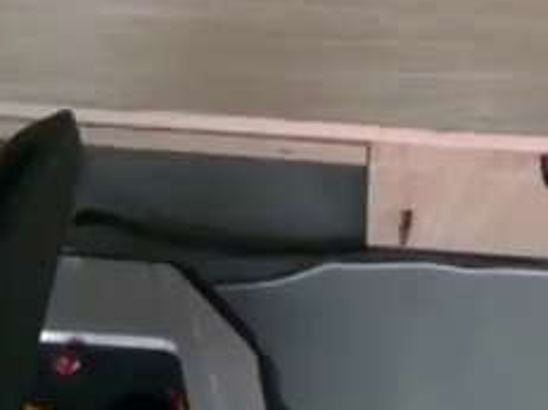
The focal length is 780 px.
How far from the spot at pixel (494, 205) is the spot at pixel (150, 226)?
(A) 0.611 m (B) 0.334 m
(A)
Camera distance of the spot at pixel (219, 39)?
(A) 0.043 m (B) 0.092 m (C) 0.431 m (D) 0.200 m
(C)
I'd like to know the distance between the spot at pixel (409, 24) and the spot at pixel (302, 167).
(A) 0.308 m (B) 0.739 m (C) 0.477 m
(B)
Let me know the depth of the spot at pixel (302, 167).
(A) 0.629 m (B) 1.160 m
(B)
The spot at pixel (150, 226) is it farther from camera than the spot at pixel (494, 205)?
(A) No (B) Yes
(B)
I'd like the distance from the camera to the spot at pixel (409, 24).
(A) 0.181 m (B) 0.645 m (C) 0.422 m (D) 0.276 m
(C)
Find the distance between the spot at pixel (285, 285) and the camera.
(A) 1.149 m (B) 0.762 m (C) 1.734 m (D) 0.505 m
(A)
